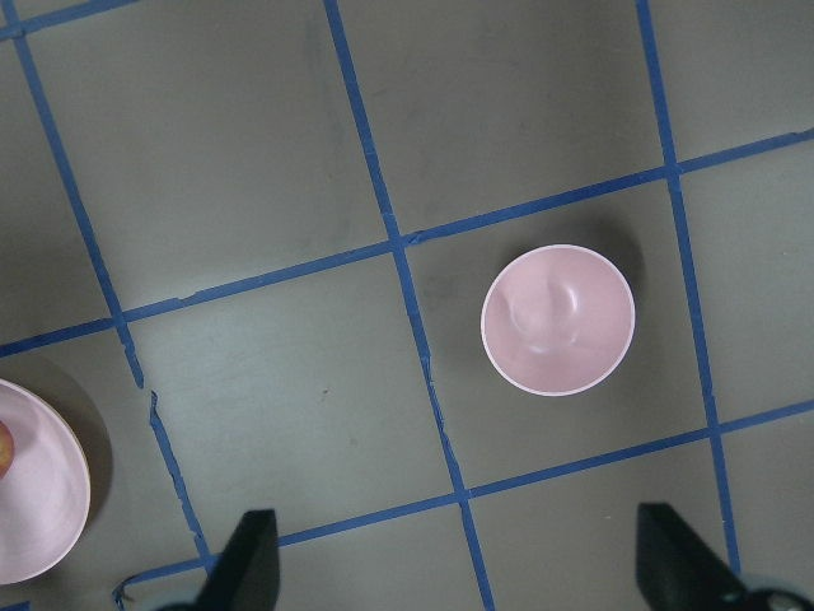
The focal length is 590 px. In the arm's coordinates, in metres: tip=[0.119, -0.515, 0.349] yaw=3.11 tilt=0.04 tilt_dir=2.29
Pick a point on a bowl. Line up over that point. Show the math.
Bowl: pixel (557, 317)
Where the gripper would land: (415, 320)
Error right in the image: about 0.122 m
Error up in the image: about 0.000 m
Image right, in the arm's axes = (cos(yaw), sin(yaw)) = (cos(3.11), sin(3.11)) = (-1.000, 0.032)
Image up, in the arm's axes = (-sin(yaw), cos(yaw)) = (-0.032, -1.000)
Move = error right * image right + error up * image up = 0.122 * (-1.000, 0.032) + 0.000 * (-0.032, -1.000) = (-0.122, 0.004) m
Target = tip + move = (0.119, -0.515) + (-0.122, 0.004) = (-0.003, -0.511) m
Distance to move = sqrt((-0.122)^2 + 0.004^2) = 0.122 m
Already lined up (within 0.02 m)? 0.122 >= 0.02, so no
